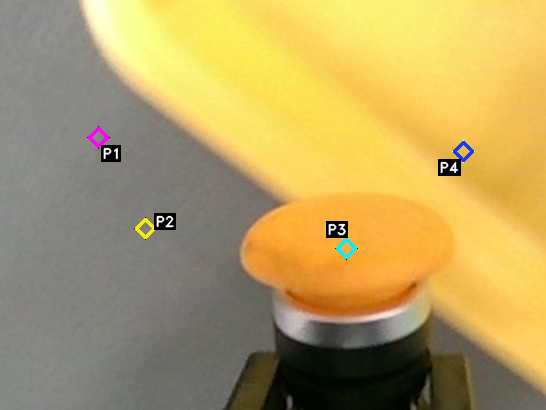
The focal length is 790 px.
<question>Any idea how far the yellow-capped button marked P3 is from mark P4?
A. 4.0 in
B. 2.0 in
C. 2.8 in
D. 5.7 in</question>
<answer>A</answer>
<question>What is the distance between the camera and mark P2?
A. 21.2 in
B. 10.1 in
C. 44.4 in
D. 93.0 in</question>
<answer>B</answer>
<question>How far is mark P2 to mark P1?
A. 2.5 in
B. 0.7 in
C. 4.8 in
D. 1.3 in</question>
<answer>D</answer>
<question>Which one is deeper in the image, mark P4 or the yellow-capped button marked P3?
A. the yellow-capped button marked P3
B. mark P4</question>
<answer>B</answer>
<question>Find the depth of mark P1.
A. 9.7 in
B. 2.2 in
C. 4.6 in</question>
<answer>A</answer>
